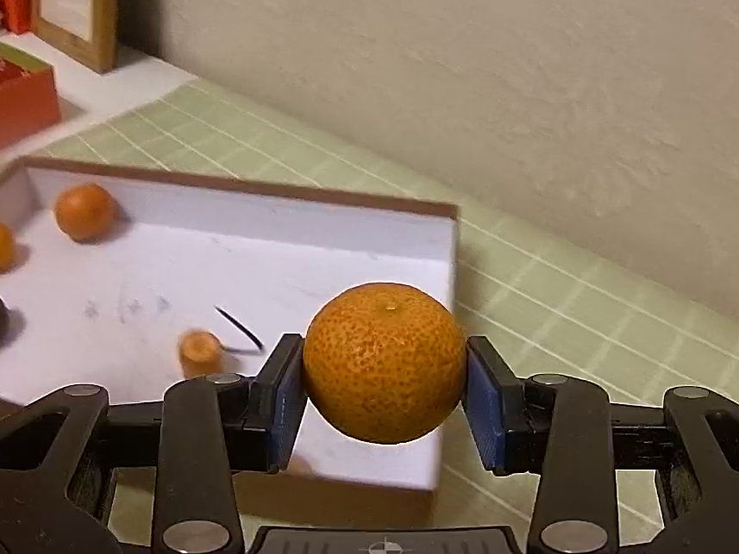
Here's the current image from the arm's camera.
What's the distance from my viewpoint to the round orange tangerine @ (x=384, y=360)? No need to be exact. about 12 centimeters
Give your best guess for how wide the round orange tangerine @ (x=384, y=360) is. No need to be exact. about 3 centimeters
